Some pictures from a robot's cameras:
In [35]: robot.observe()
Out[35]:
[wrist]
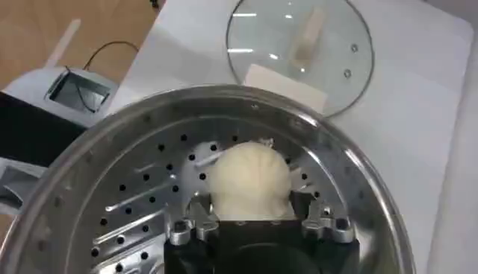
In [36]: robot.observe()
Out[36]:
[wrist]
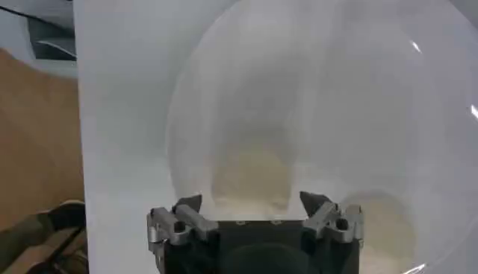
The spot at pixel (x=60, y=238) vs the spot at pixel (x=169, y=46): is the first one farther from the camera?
yes
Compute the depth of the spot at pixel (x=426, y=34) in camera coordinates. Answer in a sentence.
Along the camera's viewing axis, the spot at pixel (x=426, y=34) is 21.8 cm out.
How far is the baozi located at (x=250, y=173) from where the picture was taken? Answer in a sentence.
Measured from the camera, the baozi located at (x=250, y=173) is 25.0 cm away.
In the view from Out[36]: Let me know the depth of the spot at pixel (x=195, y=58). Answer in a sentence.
Seen from the camera, the spot at pixel (x=195, y=58) lies at a depth of 21.6 cm.
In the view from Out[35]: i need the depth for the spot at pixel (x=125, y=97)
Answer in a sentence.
The camera is separated from the spot at pixel (x=125, y=97) by 41.1 cm.
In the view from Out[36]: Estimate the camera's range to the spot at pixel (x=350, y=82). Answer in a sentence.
Relative to the camera, the spot at pixel (x=350, y=82) sits at a depth of 23.5 cm.
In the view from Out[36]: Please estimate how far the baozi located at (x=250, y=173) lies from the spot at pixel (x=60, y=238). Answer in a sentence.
The baozi located at (x=250, y=173) and the spot at pixel (x=60, y=238) sit about 108.8 cm from each other.
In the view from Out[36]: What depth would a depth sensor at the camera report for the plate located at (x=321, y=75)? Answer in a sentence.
The plate located at (x=321, y=75) lies at roughly 23.2 cm from the camera.
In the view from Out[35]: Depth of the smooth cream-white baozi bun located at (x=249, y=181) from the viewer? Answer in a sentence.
The distance between the camera and the smooth cream-white baozi bun located at (x=249, y=181) comes out to 18.2 cm.
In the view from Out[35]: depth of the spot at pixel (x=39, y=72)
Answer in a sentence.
By my estimate, the spot at pixel (x=39, y=72) is 90.9 cm from the camera.
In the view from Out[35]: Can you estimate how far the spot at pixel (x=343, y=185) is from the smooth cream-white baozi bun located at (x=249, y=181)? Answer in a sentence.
The spot at pixel (x=343, y=185) lies at a distance from the smooth cream-white baozi bun located at (x=249, y=181) of about 10.2 cm.
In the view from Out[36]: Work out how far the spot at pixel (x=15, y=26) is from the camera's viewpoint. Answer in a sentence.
The spot at pixel (x=15, y=26) lies at roughly 70.2 cm from the camera.
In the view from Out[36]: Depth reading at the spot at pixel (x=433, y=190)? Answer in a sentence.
The spot at pixel (x=433, y=190) is at a depth of 25.1 cm.
